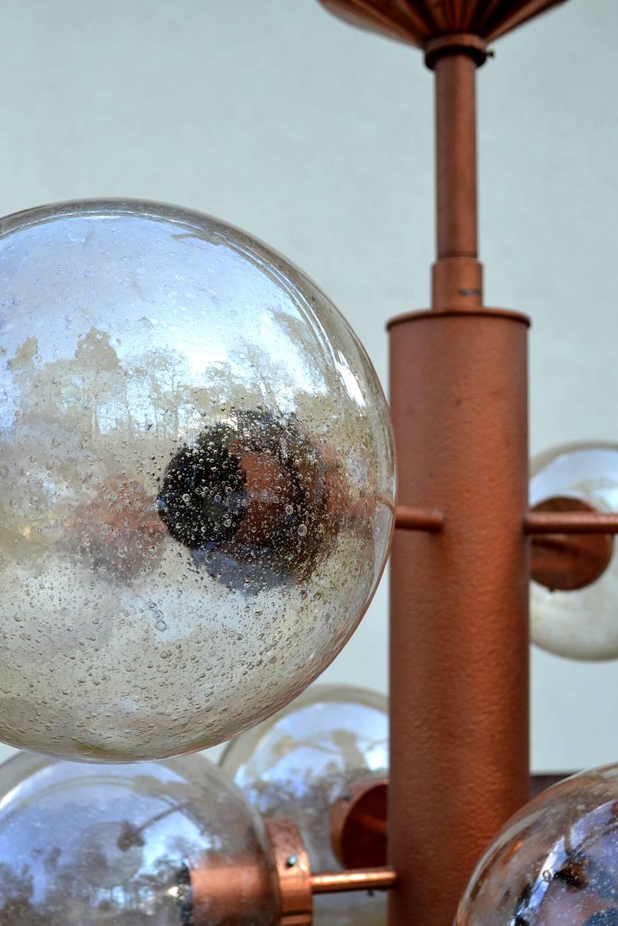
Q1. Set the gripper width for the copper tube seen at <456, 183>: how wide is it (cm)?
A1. 1.9 cm

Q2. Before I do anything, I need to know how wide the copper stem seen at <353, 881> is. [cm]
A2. 0.9 cm

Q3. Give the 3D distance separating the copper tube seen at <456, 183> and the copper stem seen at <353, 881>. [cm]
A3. 35.3 cm

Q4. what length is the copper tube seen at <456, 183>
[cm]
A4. 13.1 cm

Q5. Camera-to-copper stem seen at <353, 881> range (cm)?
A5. 84.4 cm

